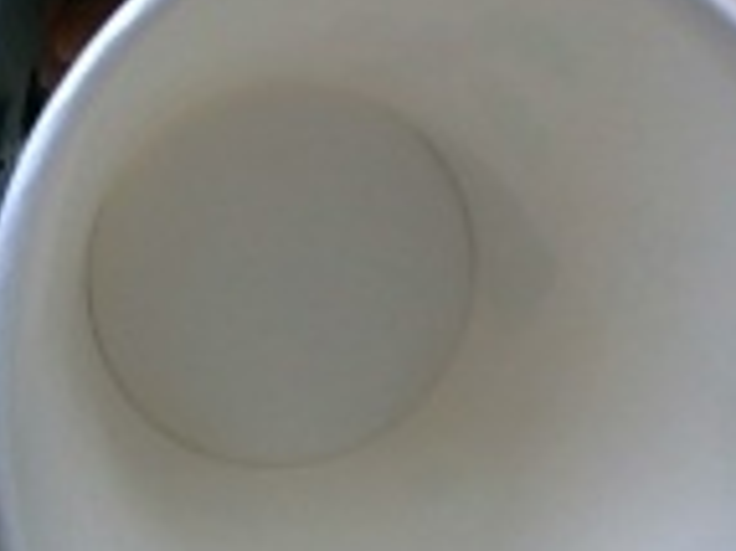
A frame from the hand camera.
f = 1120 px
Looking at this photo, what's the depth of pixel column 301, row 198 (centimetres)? 13.6 cm.
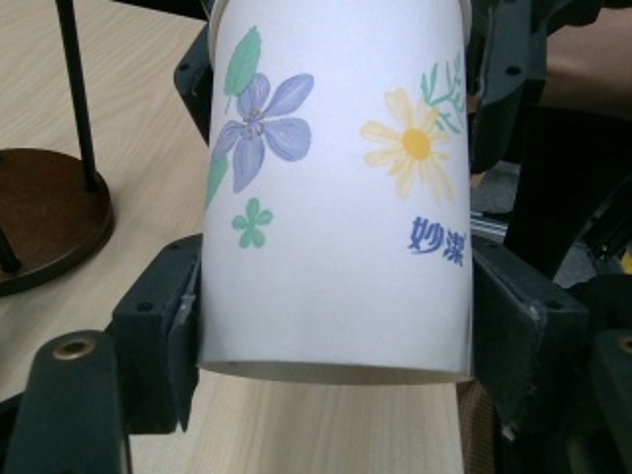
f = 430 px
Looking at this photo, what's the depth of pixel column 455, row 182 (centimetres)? 8.1 cm.
